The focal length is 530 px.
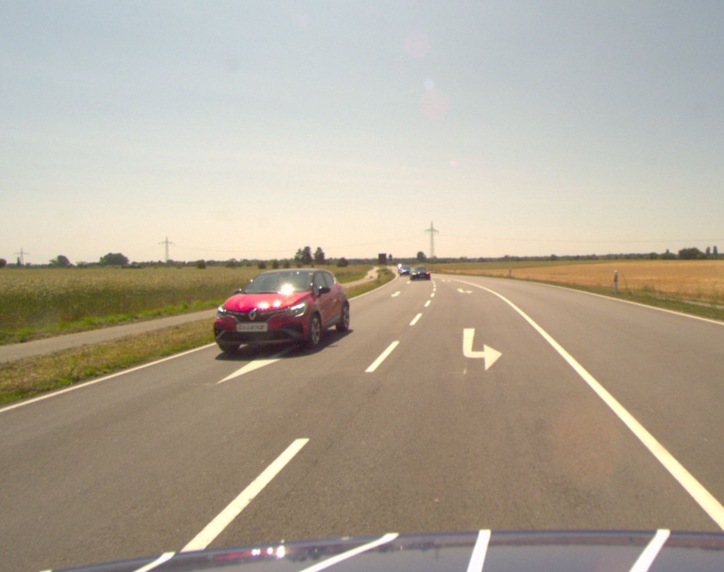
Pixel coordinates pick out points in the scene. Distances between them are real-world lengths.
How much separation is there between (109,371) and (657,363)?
9.09 metres

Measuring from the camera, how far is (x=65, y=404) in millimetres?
8251

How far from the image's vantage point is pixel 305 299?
36.4ft

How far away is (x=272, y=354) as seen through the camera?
11.4m

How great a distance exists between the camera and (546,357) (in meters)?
8.61

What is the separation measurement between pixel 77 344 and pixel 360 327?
278 inches

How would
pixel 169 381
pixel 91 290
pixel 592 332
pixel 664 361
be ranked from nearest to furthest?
pixel 664 361, pixel 169 381, pixel 592 332, pixel 91 290

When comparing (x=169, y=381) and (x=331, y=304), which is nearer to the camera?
(x=169, y=381)

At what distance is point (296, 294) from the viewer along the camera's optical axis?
38.5 feet

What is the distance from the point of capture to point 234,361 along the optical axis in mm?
10719

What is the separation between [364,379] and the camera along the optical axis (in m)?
8.05

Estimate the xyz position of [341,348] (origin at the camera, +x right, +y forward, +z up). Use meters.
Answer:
(-0.26, 11.55, -1.30)

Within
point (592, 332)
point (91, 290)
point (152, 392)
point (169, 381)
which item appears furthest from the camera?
point (91, 290)

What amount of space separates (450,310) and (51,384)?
11986mm

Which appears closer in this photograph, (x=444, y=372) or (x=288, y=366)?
(x=444, y=372)

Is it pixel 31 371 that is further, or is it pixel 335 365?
pixel 31 371

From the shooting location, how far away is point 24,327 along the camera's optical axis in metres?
18.2

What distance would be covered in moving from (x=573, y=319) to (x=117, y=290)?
16919mm

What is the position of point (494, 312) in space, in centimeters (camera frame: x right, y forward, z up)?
(450, 1699, -89)

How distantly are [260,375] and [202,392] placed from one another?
1.13 metres

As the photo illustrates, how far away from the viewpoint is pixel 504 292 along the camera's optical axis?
26.0 metres

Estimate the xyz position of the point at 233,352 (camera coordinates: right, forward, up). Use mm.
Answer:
(-2192, 10765, -1228)

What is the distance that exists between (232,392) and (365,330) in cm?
628
